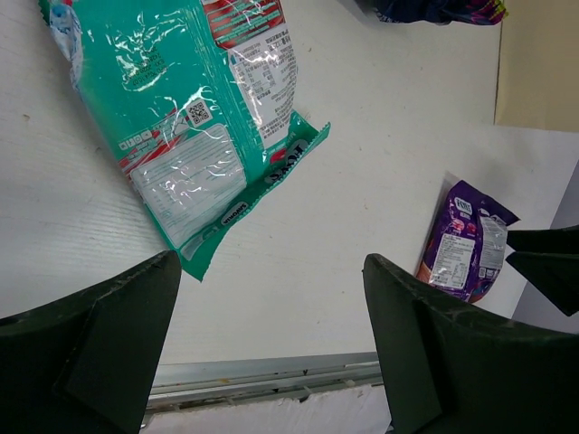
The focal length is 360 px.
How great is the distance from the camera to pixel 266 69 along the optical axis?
205mm

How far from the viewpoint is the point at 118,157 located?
17.7 cm

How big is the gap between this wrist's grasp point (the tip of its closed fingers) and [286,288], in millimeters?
159

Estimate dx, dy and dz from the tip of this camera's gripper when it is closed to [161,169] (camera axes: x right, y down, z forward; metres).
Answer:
(-0.059, -0.044, 0.038)

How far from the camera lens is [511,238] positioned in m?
0.465

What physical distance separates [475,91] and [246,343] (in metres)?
0.356

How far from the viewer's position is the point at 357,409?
0.428m

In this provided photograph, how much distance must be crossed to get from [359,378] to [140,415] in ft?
1.206

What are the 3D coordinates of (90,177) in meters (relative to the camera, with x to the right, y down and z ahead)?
(-0.103, -0.023, 0.190)

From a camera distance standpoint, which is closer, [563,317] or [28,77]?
[28,77]

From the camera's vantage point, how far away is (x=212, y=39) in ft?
0.603

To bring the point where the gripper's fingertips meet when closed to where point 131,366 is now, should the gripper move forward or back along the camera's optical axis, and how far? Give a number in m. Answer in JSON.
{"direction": "back", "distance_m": 0.043}

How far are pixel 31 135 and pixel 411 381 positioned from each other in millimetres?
193

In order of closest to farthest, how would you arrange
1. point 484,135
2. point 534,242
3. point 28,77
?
point 28,77 → point 484,135 → point 534,242

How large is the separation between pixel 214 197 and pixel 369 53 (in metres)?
0.176

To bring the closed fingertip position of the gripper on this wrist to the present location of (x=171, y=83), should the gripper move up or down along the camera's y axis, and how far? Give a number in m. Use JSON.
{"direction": "up", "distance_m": 0.085}

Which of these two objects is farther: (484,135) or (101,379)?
(484,135)

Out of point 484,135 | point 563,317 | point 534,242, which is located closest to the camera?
point 484,135

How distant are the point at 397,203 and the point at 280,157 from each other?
176mm

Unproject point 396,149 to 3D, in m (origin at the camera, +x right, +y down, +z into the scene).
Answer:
(0.108, -0.067, 0.335)

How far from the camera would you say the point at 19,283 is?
18.4 cm

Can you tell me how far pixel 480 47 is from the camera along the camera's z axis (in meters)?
0.369

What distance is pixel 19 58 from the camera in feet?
0.523

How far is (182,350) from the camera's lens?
0.258 meters

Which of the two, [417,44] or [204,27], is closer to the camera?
[204,27]

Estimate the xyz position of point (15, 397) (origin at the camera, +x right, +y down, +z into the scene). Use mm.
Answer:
(-48, 32, 63)

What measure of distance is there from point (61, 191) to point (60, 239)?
26 millimetres
